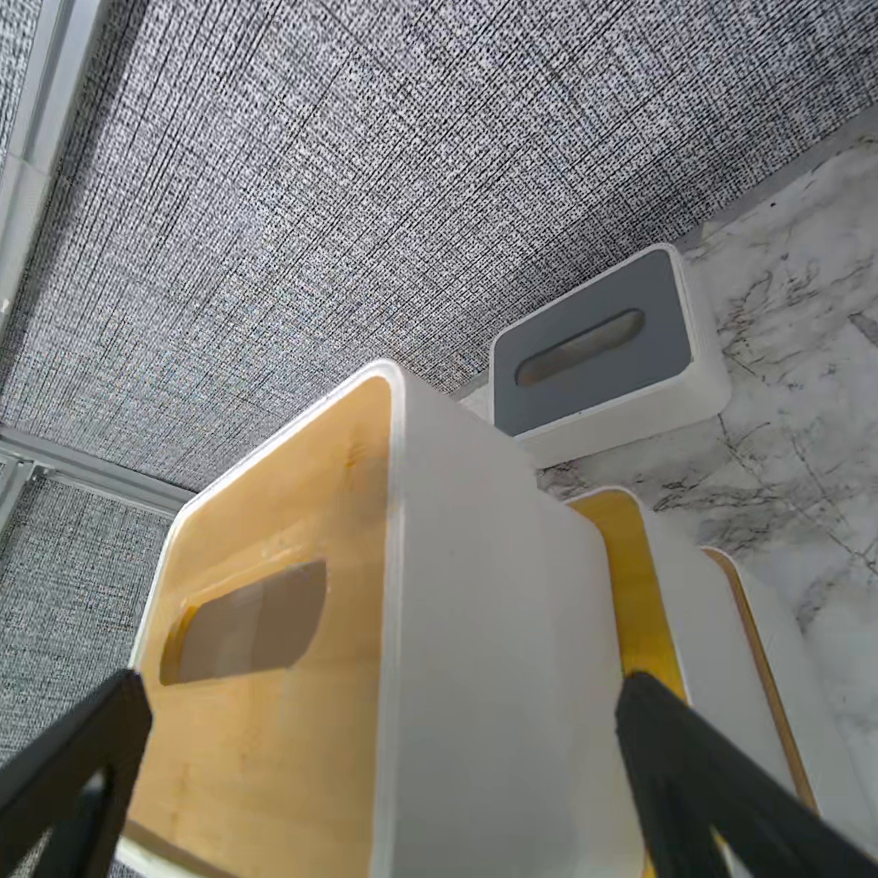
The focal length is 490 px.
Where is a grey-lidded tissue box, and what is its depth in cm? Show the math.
Position in the image: (609, 370)
Edges: (576, 287), (625, 443)
Span in the image = sqrt((625 - 576)^2 + (443 - 287)^2) = 164 px
True span ≈ 13.5 cm
Distance = focal length * true span / span in the image = 490 * 13.5 / 164 = 40.3 cm
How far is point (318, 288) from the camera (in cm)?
54.3
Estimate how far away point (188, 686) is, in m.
0.17
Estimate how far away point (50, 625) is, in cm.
69.5
